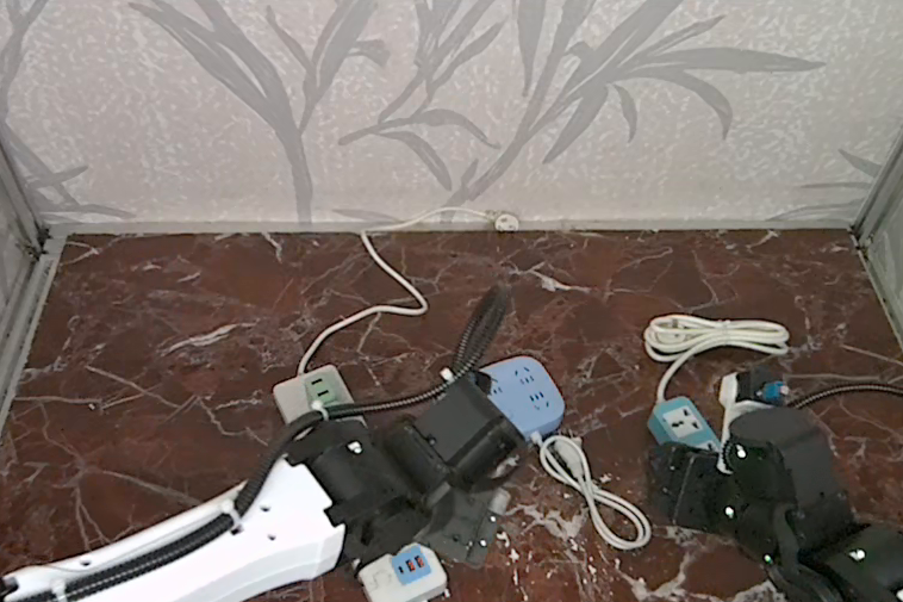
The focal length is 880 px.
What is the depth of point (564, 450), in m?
1.004
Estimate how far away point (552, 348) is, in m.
1.119
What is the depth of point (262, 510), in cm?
51.2
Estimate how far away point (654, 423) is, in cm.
102.5
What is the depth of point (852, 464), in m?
1.016
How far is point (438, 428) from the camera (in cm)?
60.3
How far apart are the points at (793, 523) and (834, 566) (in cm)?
4.3
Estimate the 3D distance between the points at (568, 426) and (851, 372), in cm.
37.2
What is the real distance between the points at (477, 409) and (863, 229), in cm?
92.5
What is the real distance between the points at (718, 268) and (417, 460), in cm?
76.2
